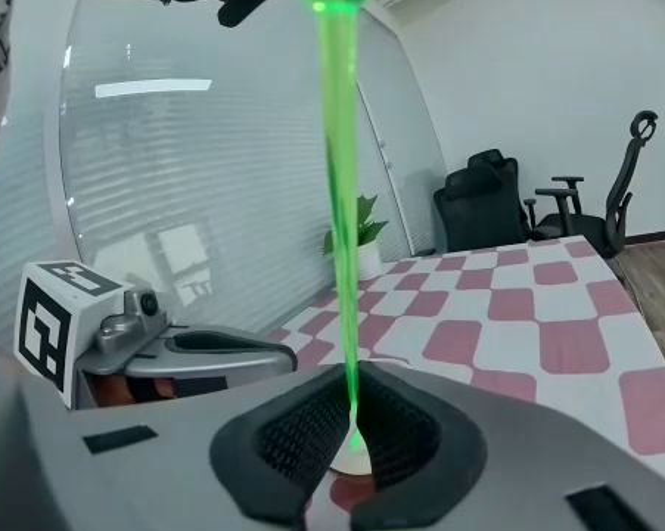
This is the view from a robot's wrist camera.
How far is pixel (457, 177) from me, looking through this camera? A rough figure will do.
Answer:
Close to 112 centimeters.
Depth of pixel (415, 81) from the viewer? A rough figure will do.
Answer:
The camera is 143 centimeters from pixel (415, 81).
Give the depth of pixel (531, 146) relative to the camera. A rough figure will do.
Answer:
That's 126 centimeters.
